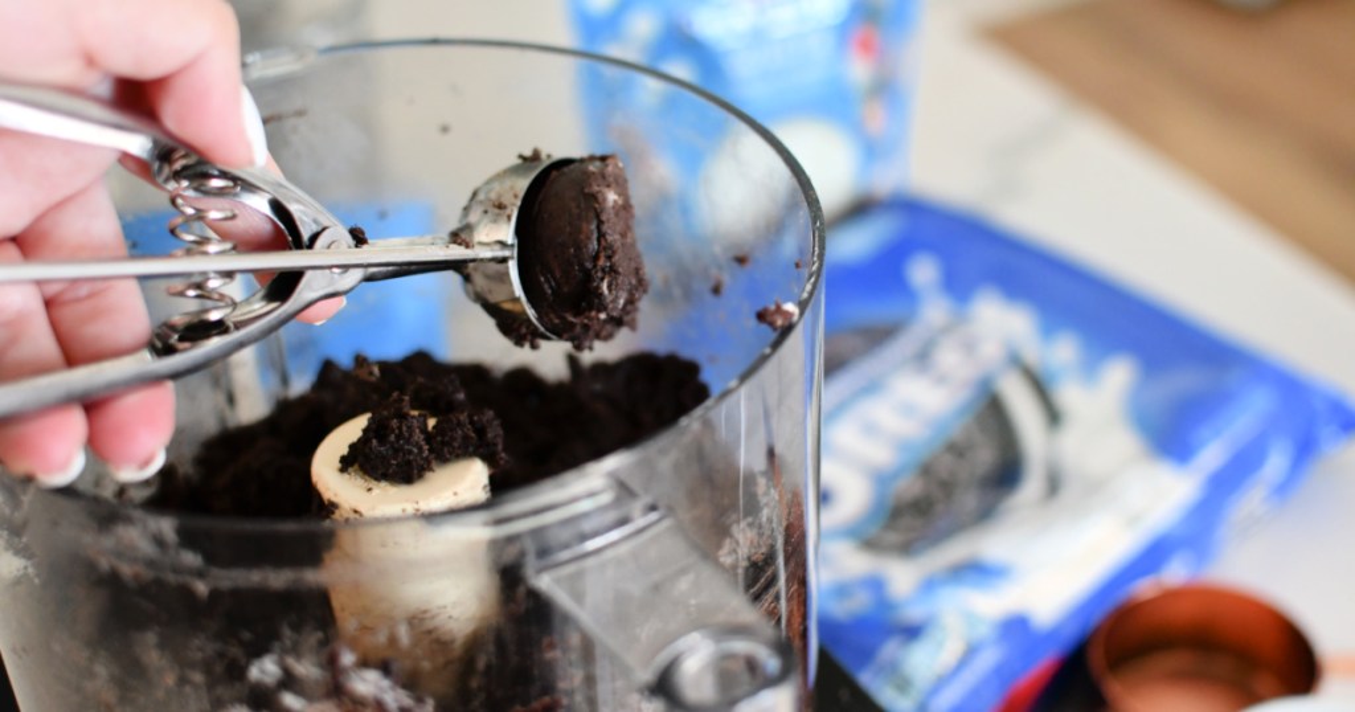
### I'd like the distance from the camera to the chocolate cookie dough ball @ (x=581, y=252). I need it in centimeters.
39.8 cm.

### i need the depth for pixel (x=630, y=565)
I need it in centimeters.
Roughly 33.0 cm from the viewpoint.

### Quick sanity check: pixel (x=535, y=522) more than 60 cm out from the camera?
No.

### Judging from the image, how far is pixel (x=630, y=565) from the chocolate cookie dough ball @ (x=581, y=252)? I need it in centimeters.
Estimated: 8.7 cm.

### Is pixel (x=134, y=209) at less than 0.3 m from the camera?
No.

